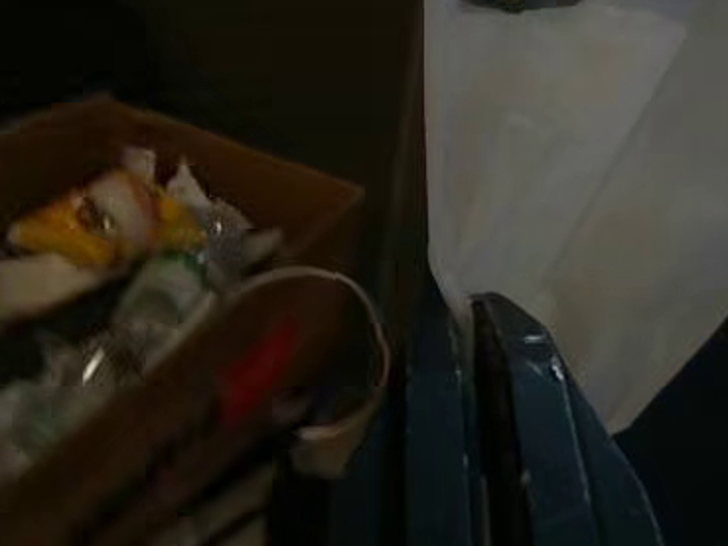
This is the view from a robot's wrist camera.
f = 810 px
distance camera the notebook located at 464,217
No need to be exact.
This image doesn't seem to have a notebook in it.
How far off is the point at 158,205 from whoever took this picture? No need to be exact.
roughly 572mm
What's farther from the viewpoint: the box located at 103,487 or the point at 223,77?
the point at 223,77
